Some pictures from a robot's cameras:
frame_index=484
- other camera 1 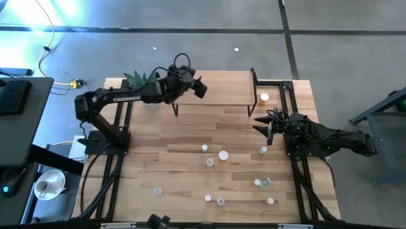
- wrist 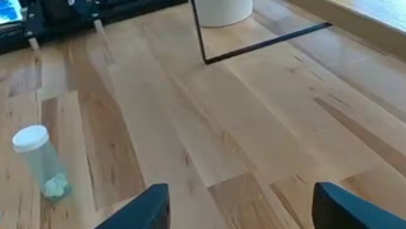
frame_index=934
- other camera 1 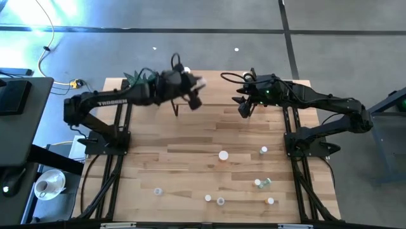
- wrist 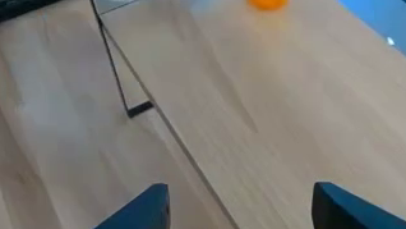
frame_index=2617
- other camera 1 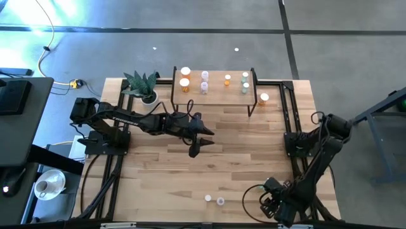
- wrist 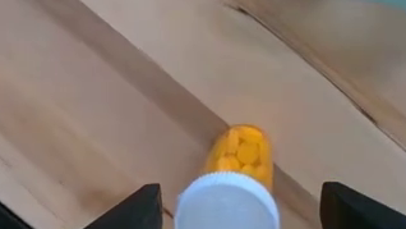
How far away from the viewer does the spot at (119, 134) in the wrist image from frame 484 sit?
Its depth is about 41.3 cm.
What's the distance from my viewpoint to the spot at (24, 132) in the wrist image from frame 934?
Approximately 48.7 cm.
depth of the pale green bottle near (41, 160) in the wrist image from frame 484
Estimated at 32.1 cm.
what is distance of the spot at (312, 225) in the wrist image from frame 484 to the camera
27.6 cm from the camera.
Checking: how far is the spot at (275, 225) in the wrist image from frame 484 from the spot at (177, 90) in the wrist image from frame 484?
Best guess: 22.8 cm.
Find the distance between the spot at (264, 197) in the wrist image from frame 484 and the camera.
About 30.4 cm from the camera.
